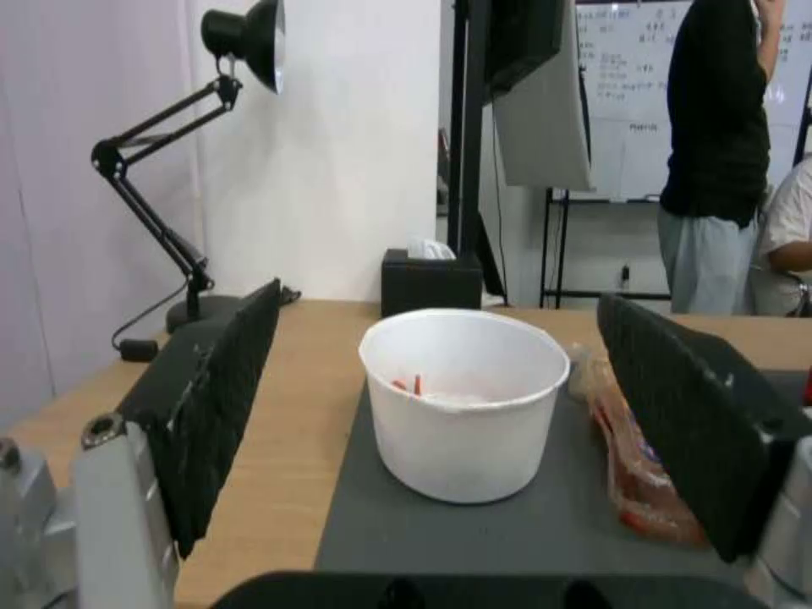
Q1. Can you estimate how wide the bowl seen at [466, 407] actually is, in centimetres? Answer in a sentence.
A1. From the image, the width of the bowl seen at [466, 407] is estimated at 19.1 centimetres.

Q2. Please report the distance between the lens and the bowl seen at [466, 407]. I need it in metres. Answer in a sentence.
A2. From where the picture was taken, the bowl seen at [466, 407] is about 0.365 metres away.

